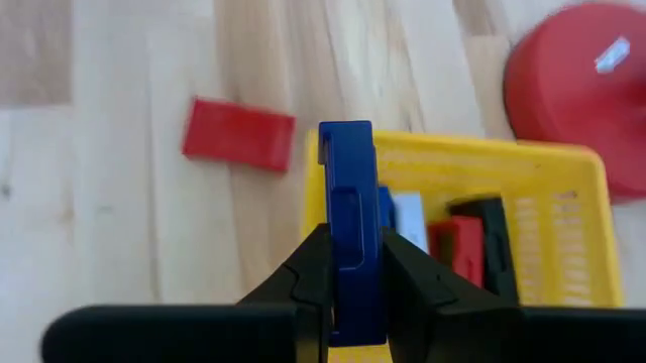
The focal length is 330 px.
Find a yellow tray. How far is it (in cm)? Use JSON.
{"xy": [565, 166], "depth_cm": 17.6}
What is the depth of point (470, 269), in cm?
16.9
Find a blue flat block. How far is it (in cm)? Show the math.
Location: (346, 171)
Edge pixels: (345, 121), (361, 344)
Size in the image = sqrt((361 - 345)^2 + (344 - 121)^2) = 224 px
Actual size: about 6.0 cm
Distance = focal length * actual size / size in the image = 330 * 6.0 / 224 = 8.8 cm
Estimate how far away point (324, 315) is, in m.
0.066
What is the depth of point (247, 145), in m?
0.188
